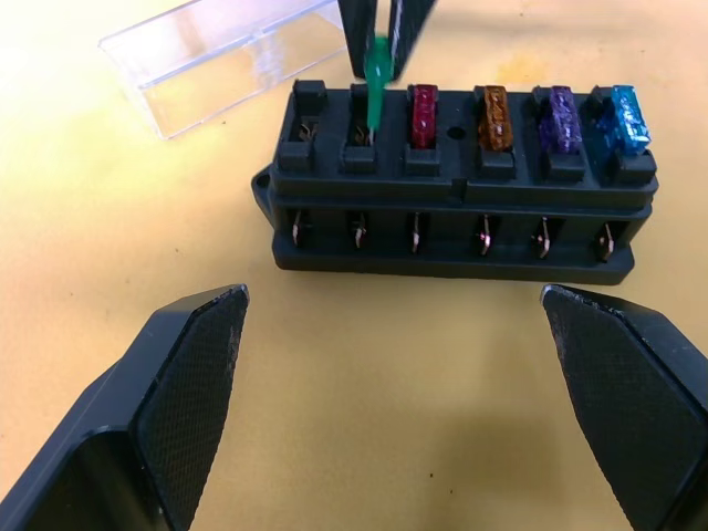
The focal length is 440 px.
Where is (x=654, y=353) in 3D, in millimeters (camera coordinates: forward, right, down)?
(66, 46, 14)

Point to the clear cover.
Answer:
(220, 61)

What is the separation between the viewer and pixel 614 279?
4.72 inches

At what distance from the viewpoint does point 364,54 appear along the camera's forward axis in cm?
11.6

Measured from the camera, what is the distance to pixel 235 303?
0.091 metres

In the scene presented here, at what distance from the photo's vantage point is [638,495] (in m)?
0.067

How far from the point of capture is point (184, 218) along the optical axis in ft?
0.458

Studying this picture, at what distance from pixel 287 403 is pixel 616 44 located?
0.192 m

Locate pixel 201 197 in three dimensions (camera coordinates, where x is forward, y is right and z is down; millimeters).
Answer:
(144, -49, -22)

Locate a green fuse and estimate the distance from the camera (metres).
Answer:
(378, 83), 0.115 metres

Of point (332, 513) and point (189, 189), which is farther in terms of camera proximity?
point (189, 189)

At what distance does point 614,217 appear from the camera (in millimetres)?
109

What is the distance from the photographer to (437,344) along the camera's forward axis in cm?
11.4

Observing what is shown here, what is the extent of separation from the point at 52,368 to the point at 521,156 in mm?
133

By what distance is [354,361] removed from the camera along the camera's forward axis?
4.42 inches

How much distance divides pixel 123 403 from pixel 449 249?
89 mm

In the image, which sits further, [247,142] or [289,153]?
[247,142]

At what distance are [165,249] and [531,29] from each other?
0.573 ft

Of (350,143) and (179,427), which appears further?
(350,143)
